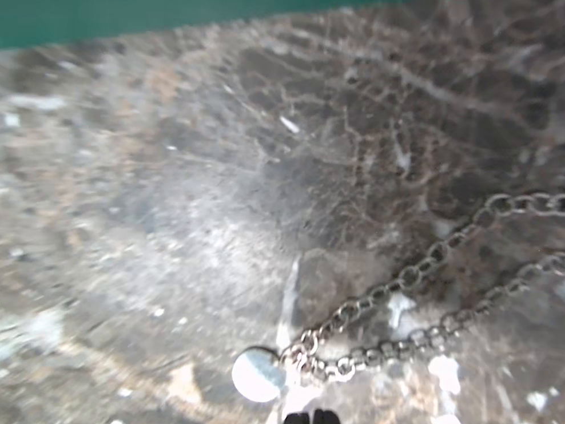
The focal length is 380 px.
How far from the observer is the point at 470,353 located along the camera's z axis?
0.369 feet

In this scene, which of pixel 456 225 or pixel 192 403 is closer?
pixel 456 225

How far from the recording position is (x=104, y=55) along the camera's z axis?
0.11 metres

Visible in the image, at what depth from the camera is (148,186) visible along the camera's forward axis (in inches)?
4.68

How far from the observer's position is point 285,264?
4.61 inches

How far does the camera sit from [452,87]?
0.305 feet

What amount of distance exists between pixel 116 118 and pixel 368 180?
0.07 metres

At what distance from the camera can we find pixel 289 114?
0.10m

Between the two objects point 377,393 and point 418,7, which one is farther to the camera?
point 377,393

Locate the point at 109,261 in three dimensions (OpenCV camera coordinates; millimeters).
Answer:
(-56, 15, 130)

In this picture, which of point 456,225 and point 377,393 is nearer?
point 456,225

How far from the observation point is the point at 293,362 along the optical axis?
12.6 cm

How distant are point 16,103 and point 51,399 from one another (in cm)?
10.4

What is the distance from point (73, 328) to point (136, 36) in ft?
0.32

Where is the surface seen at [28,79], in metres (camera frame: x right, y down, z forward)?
(-0.074, -0.036, 0.117)

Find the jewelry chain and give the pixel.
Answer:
[445, 317]

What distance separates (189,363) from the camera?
13.6 cm

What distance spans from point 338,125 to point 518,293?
67 mm
